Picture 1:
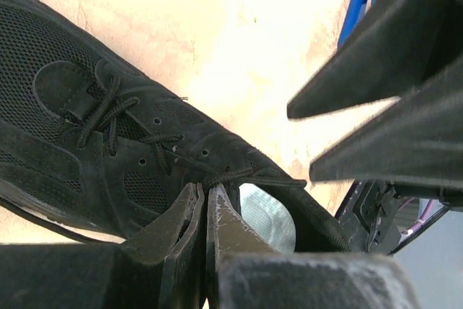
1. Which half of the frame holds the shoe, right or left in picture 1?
left
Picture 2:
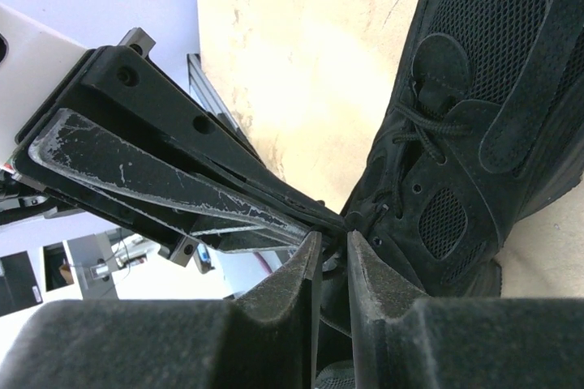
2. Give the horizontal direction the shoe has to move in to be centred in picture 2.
left
